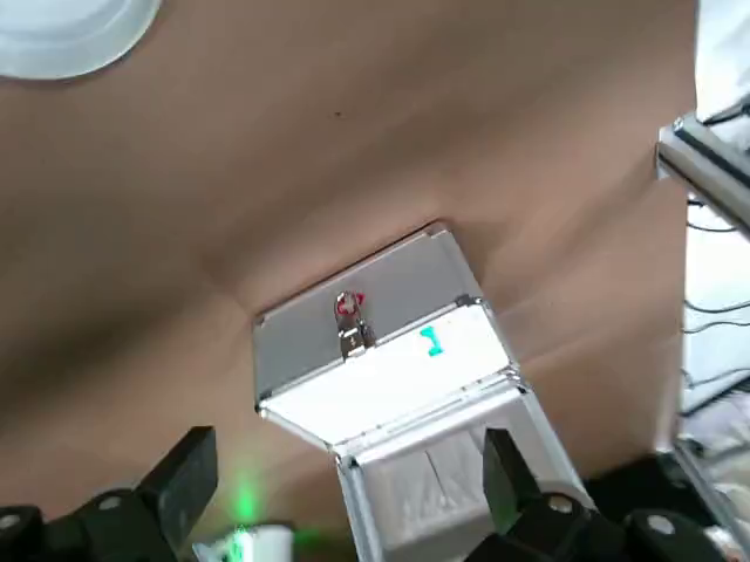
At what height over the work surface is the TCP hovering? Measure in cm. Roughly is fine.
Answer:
29 cm
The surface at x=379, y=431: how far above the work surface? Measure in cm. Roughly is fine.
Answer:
12 cm
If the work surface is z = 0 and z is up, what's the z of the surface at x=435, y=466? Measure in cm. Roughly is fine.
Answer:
17 cm
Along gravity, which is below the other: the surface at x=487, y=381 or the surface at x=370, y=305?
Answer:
the surface at x=370, y=305
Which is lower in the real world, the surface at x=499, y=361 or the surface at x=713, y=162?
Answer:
the surface at x=713, y=162
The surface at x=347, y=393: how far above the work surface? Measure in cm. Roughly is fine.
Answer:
11 cm
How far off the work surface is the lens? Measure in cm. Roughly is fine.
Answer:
36 cm
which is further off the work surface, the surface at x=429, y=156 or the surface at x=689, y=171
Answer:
the surface at x=689, y=171
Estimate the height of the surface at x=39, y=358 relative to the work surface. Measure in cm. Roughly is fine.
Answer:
0 cm
